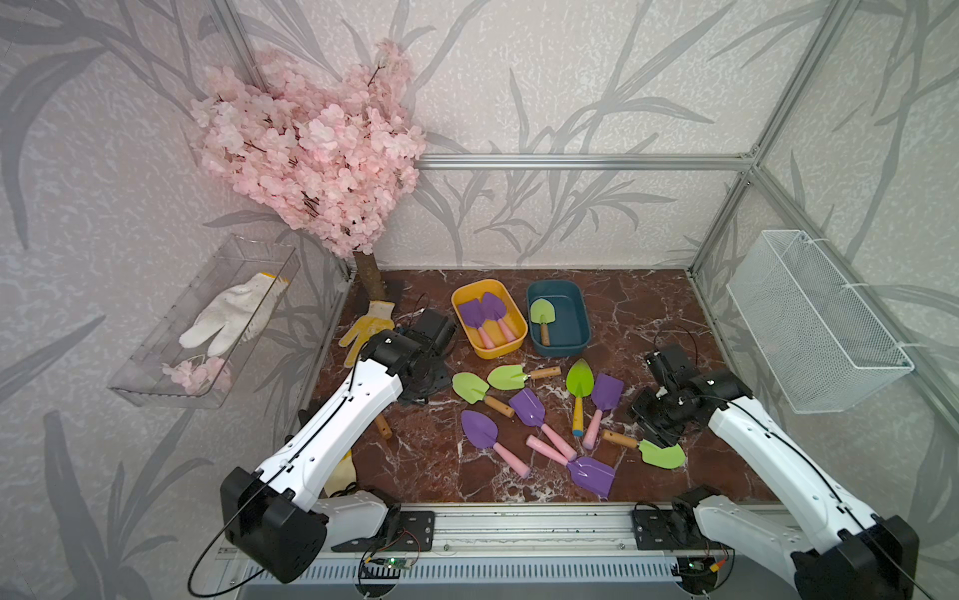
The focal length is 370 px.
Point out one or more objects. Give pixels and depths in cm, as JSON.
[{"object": "green square shovel wooden handle", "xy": [542, 312], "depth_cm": 110.8}, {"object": "pink blossom sprig on shelf", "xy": [203, 378], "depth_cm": 60.0}, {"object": "yellow storage box", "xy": [494, 325], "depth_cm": 108.1}, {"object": "white wire mesh basket", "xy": [830, 356], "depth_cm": 62.0}, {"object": "green trowel yellow handle", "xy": [579, 379], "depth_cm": 96.9}, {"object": "white cotton glove", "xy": [242, 312], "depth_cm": 70.4}]
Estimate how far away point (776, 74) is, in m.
0.824
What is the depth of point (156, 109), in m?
0.602
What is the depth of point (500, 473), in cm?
82.4
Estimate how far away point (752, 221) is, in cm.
101.1
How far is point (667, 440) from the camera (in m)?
0.678
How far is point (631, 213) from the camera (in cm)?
112.2
